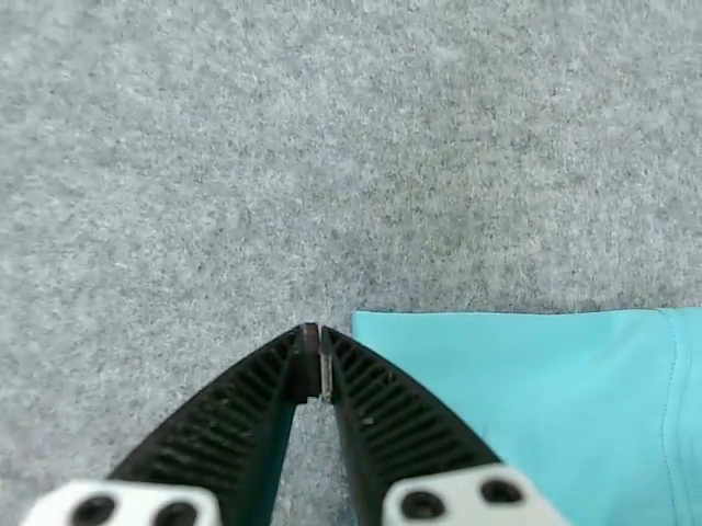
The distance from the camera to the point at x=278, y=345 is 12.2 cm.
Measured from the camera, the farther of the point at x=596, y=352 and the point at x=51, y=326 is the point at x=596, y=352.
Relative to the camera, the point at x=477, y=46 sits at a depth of 23.2 cm.
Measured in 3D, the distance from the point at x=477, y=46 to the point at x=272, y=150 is 10.9 cm.
